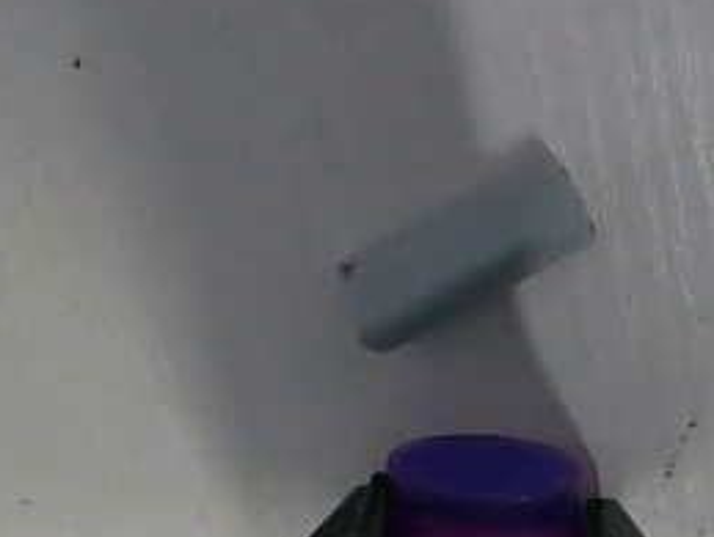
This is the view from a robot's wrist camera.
Question: Which of the two, point (208, 1) or point (169, 419), is further from the camera? Answer in a sentence.
Answer: Point (169, 419) is the more distant one.

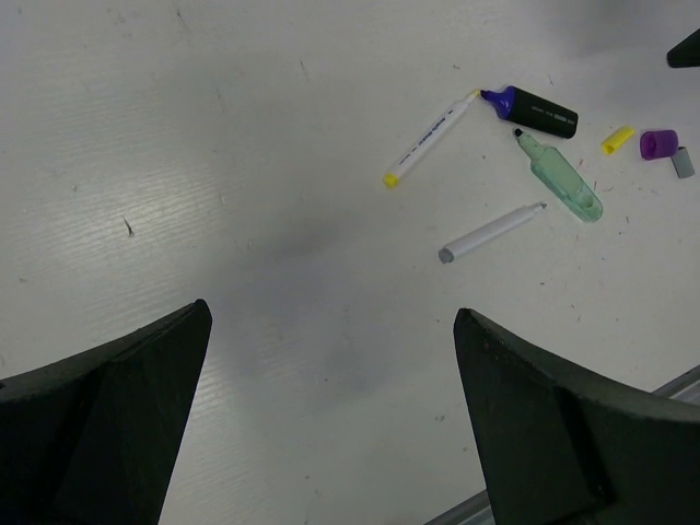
Question: Which of the two, point (230, 107) or point (553, 206), is further from the camera? Answer in a sentence.
Answer: Point (553, 206) is the more distant one.

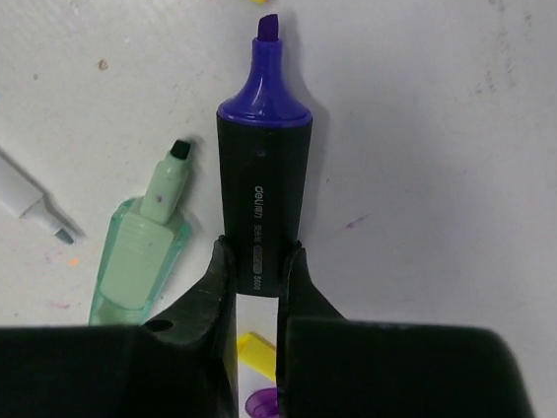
Question: Which of the two, point (287, 235) or point (210, 364), is further from the camera? Answer in a sentence.
Answer: Point (287, 235) is the more distant one.

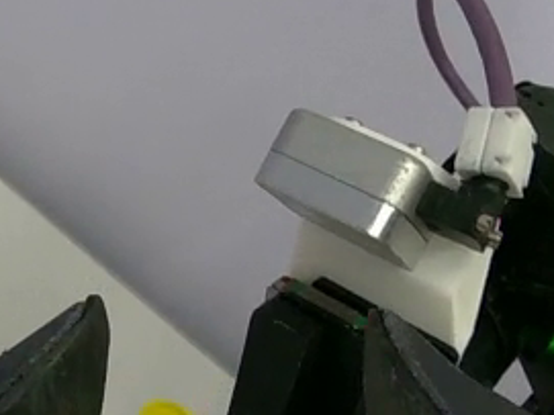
Question: Which of the two, point (274, 191) or point (385, 403), is further from the camera? Answer in a sentence.
Answer: Point (274, 191) is the more distant one.

